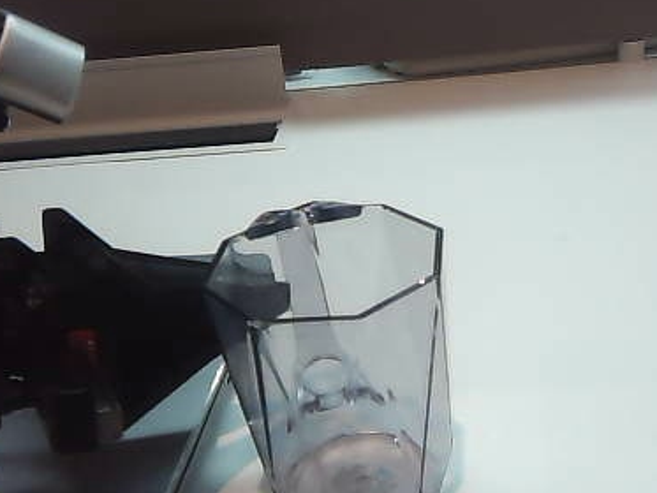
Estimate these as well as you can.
As far as I can tell, the cup @ column 353, row 386 is 9.5 inches from the camera.
Point column 273, row 18 is at a depth of 29.3 inches.
The front-to-back separation from point column 395, row 217 back to point column 448, row 250 is 7.3 inches.
The camera is separated from point column 471, row 270 by 17.5 inches.
The camera sees point column 529, row 39 at a depth of 28.8 inches.
